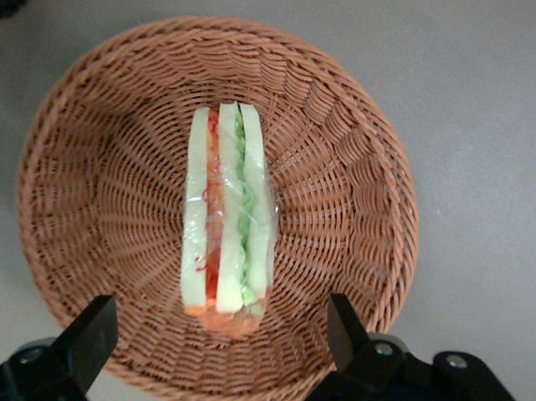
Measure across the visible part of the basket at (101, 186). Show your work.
Real span ≈ 28.7 cm
Edge pixels: (18, 208), (416, 208)
Span in the image = 416 − 18 = 398 px
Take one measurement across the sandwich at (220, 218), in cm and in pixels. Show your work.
Real span ≈ 5.4 cm
Edge pixels: (184, 216), (276, 222)
Span in the image = √((276 − 184)² + (222 − 216)²) = 92 px
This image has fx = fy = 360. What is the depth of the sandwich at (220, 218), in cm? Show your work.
Depth = focal length × real span / span in the image = 360 × 5.4 / 92 = 21.1 cm
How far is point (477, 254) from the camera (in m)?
0.29
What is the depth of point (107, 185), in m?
0.30
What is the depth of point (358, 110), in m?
0.22
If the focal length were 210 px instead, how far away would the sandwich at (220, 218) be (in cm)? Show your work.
Depth = focal length × real span / span in the image = 210 × 5.4 / 92 = 12.3 cm
